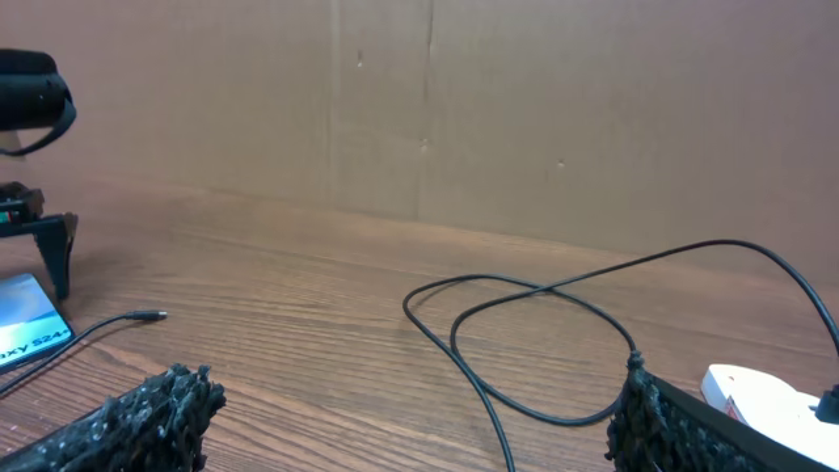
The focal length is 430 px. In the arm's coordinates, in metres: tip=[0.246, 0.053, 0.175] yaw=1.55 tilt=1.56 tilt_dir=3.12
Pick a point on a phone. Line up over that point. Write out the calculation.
Phone: at (26, 327)
Going straight down, the gripper lands: below the picture
Error right in the picture ≈ -0.339 m
Error up in the picture ≈ 0.227 m
Picture right, in the arm's axes = (cos(yaw), sin(yaw)) = (cos(1.55), sin(1.55)) = (0.021, 1.000)
Picture up, in the arm's axes = (-sin(yaw), cos(yaw)) = (-1.000, 0.021)
Move = error right · picture right + error up · picture up = -0.339 · (0.021, 1.000) + 0.227 · (-1.000, 0.021) = (-0.234, -0.334) m
Goal = tip + move = (0.246, 0.053) + (-0.234, -0.334) = (0.012, -0.281) m
Length of the move = √((-0.234)² + (-0.334)²) = 0.408 m
Already lined up (within 0.02 m)? 0.408 ≥ 0.02, so no
